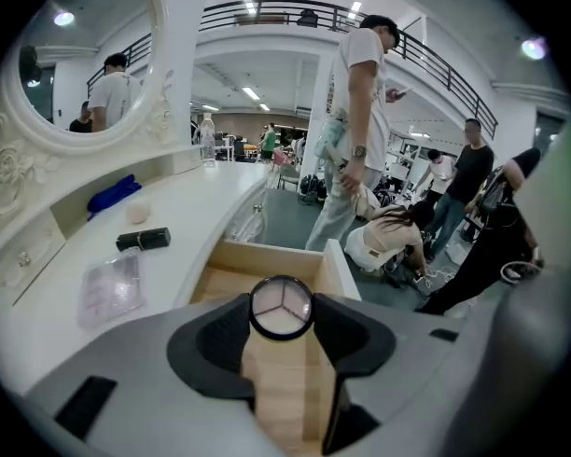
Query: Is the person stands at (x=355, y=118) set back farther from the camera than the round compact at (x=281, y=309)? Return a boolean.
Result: True
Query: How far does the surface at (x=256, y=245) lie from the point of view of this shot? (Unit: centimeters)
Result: The surface at (x=256, y=245) sits about 26.9 centimeters away.
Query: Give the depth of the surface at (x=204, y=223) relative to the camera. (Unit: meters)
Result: It's about 0.203 meters away.
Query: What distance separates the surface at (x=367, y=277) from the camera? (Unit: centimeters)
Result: The surface at (x=367, y=277) sits about 116.7 centimeters away.
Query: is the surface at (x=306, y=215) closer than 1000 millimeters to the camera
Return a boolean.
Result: False
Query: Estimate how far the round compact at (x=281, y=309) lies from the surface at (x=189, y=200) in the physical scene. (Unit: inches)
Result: I get 11.3 inches.
